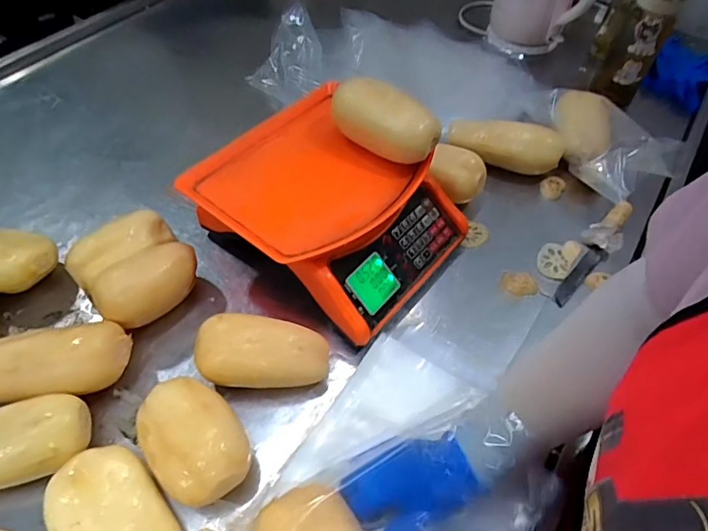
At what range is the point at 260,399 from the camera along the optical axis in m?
0.541

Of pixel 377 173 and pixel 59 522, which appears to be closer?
pixel 59 522

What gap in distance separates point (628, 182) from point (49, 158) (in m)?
0.870

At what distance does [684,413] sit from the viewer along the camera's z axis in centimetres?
24.3

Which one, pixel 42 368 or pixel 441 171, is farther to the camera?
pixel 441 171

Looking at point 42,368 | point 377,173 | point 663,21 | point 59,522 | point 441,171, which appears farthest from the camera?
point 663,21

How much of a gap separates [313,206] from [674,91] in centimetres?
78.3

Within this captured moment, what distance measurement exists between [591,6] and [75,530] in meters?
1.072

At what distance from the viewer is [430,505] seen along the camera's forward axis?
41.7 cm

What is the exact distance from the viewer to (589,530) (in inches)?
12.13

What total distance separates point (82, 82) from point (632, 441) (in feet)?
3.228

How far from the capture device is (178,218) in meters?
0.688

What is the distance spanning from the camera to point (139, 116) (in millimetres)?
843

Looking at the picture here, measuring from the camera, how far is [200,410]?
0.461 m

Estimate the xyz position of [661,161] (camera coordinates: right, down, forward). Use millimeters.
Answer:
(425, -144, 673)

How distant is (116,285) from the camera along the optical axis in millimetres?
537

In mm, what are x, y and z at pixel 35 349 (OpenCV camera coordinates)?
(-321, 85, 491)

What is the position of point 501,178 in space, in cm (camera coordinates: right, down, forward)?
(22.8, -13.5, 75.2)

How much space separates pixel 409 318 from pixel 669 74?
2.509 ft

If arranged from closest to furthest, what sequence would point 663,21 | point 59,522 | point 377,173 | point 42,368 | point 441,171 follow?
point 59,522 < point 42,368 < point 377,173 < point 441,171 < point 663,21

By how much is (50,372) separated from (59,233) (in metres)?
0.267

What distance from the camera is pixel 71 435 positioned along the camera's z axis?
464 millimetres
